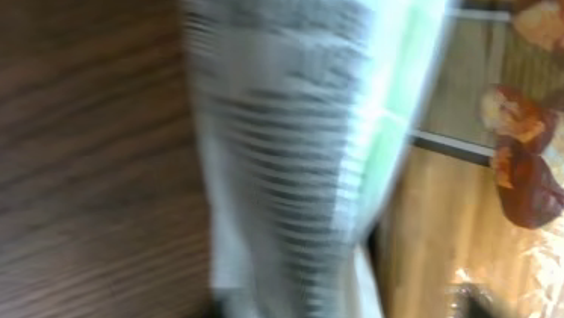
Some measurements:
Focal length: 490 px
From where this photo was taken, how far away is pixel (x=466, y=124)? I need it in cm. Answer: ~9.6 cm
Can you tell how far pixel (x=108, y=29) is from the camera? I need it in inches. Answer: ~4.5 in
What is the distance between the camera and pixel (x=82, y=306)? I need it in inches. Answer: ~5.4 in
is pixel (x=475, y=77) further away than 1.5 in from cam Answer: Yes
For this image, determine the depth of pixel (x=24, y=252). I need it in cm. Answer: ~13.0 cm
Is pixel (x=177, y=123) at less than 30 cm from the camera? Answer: Yes
